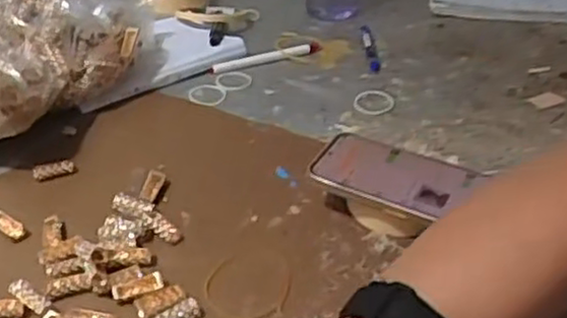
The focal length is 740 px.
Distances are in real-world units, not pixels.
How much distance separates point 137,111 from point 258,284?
0.28 metres

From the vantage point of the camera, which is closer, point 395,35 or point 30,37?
point 30,37

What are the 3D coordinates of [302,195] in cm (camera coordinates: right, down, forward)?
(1.5, 3.1, 63.7)

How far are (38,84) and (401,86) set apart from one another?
38.0 cm

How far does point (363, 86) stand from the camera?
0.80 meters

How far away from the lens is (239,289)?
53.8 centimetres

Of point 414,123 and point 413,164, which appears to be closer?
point 413,164

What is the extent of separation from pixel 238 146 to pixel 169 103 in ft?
0.37

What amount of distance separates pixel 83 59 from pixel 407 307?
1.677 feet

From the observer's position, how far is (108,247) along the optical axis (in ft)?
1.85

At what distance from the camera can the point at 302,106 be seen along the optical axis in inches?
30.05

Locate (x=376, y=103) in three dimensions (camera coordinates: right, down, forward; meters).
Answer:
(0.094, -0.057, 0.773)

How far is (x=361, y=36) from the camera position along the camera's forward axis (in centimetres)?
90.9

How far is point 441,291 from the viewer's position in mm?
367

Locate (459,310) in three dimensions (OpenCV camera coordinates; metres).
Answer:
(0.083, 0.072, 0.367)

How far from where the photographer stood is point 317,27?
0.93m

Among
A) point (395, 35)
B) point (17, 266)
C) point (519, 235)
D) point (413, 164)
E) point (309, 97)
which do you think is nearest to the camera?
point (519, 235)

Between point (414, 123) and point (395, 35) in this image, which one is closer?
point (414, 123)

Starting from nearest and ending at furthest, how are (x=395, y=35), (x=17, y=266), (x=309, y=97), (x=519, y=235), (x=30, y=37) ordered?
1. (x=519, y=235)
2. (x=17, y=266)
3. (x=30, y=37)
4. (x=309, y=97)
5. (x=395, y=35)

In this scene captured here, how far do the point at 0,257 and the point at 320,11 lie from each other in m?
0.56

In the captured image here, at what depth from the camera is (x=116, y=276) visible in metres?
0.53

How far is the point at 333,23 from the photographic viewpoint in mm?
945

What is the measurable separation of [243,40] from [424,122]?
9.33 inches
